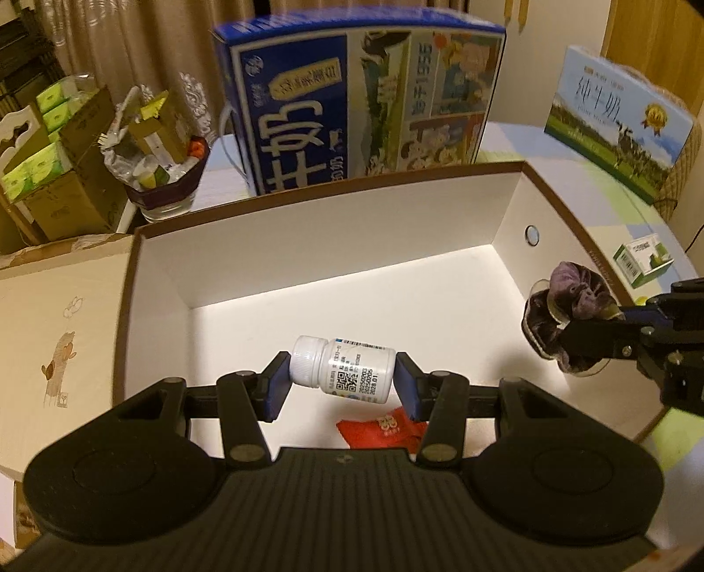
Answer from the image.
> please estimate depth for the surface at (568, 194)
Answer in cm. No need to be exact.
42
> Which is further off, the surface at (575, 151) or the surface at (378, 24)?
surface at (575, 151)
> Which of the surface at (467, 118) or the surface at (566, 140) is the shorter distance from the camera?
surface at (467, 118)
> Find the real distance, not the image one, between the surface at (575, 151) and the surface at (304, 266). Answer in cm. No need to be exact.
59
> Estimate how far the surface at (566, 140) lies from the surface at (568, 194) in the physical scene. Answer in cm. No need to be exact.
19
